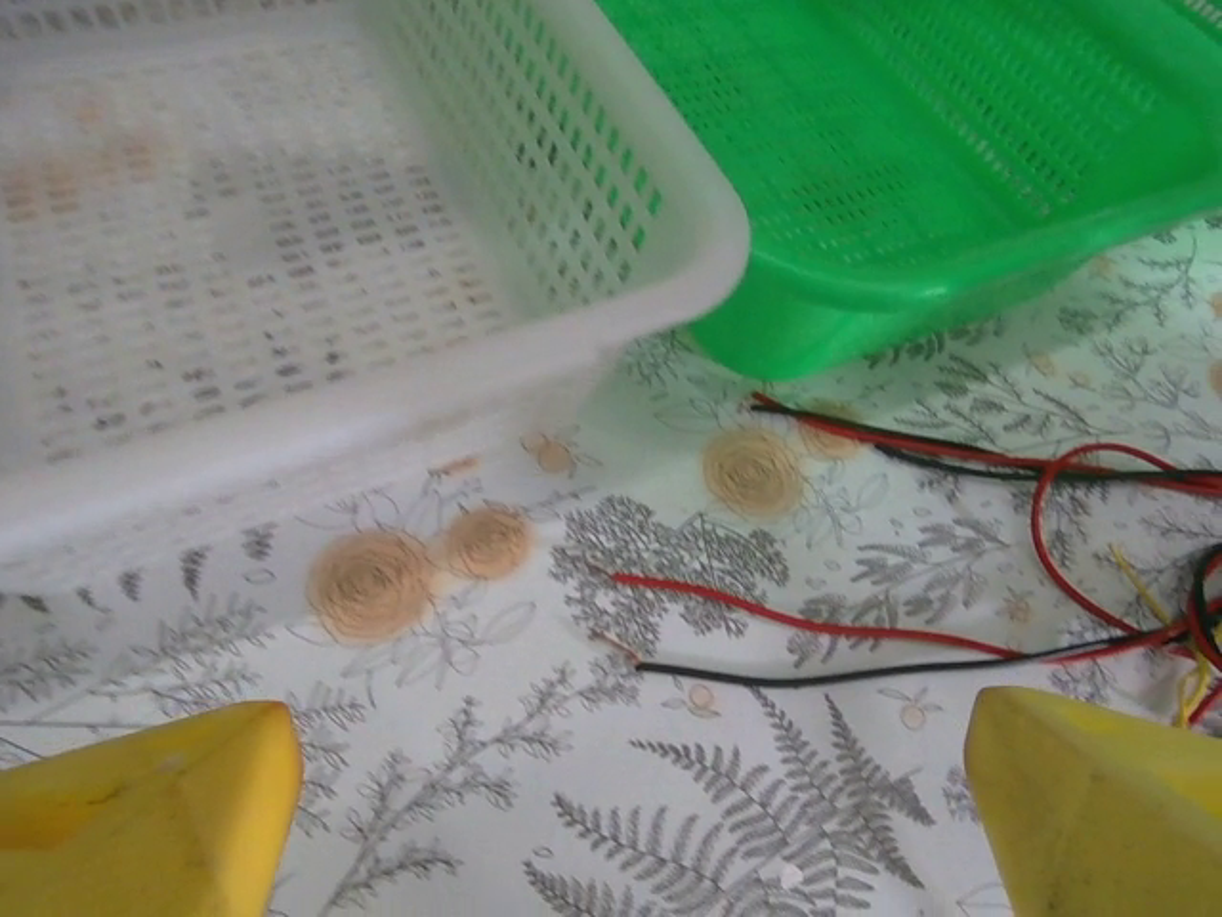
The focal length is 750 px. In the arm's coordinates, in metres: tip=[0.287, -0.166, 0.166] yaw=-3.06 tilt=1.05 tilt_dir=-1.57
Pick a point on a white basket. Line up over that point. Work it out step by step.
White basket: pixel (329, 247)
Spot straight below the gripper: (561, 857)
Offset right in the image ≈ -0.108 m
Offset up in the image ≈ 0.228 m
Image right, in the arm's axes = (cos(yaw), sin(yaw)) = (cos(-3.06), sin(-3.06)) = (-0.997, -0.082)
Image up, in the arm's axes = (-sin(yaw), cos(yaw)) = (0.082, -0.997)
Move = offset right × image right + offset up × image up = -0.108 × (-0.997, -0.082) + 0.228 × (0.082, -0.997) = (0.126, -0.218) m
New position = tip + move = (0.287, -0.166) + (0.126, -0.218) = (0.413, -0.384) m
Length of the move = √(0.126² + (-0.218)²) = 0.252 m
Lined up already (within 0.02 m)? 0.252 ≥ 0.02, so no
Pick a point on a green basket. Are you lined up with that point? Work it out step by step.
Green basket: pixel (930, 157)
Spot straight below the gripper: (561, 857)
Offset right in the image ≈ 0.188 m
Offset up in the image ≈ 0.335 m
Image right, in the arm's axes = (cos(yaw), sin(yaw)) = (cos(-3.06), sin(-3.06)) = (-0.997, -0.082)
Image up, in the arm's axes = (-sin(yaw), cos(yaw)) = (0.082, -0.997)
Move = offset right × image right + offset up × image up = 0.188 × (-0.997, -0.082) + 0.335 × (0.082, -0.997) = (-0.160, -0.349) m
New position = tip + move = (0.287, -0.166) + (-0.160, -0.349) = (0.127, -0.515) m
Length of the move = √((-0.160)² + (-0.349)²) = 0.384 m
Lined up (within 0.02 m)? 0.384 ≥ 0.02, so no
